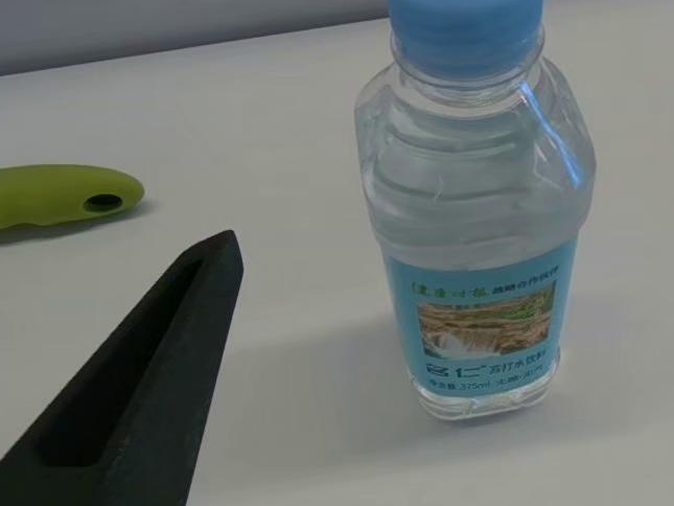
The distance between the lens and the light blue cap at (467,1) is 127 mm.
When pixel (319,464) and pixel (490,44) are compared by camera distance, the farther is pixel (319,464).
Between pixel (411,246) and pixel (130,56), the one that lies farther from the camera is pixel (130,56).
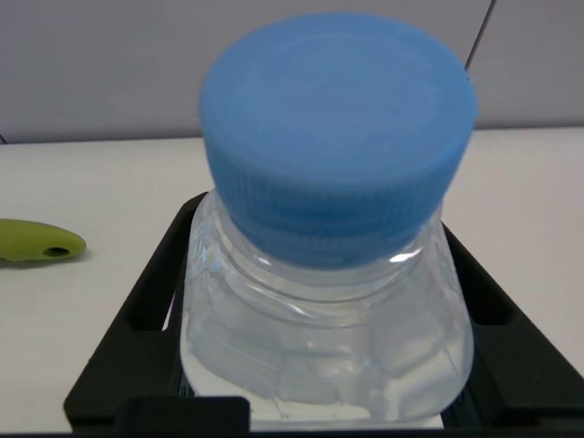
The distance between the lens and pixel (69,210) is 300 mm.
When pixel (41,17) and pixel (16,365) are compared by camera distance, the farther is pixel (41,17).
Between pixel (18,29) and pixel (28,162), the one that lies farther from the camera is pixel (28,162).
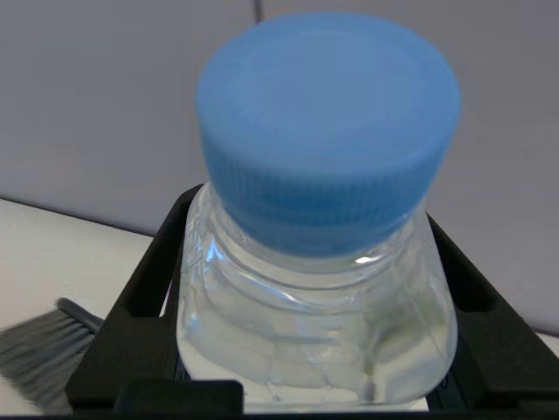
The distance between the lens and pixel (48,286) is 362 mm.
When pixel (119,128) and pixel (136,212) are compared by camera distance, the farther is pixel (136,212).
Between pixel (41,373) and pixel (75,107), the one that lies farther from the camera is pixel (75,107).
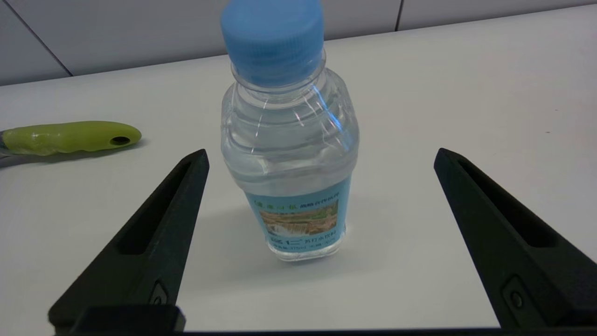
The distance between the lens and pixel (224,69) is 351 mm.
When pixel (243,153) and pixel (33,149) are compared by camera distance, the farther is pixel (33,149).
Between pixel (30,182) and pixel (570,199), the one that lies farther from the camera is pixel (30,182).
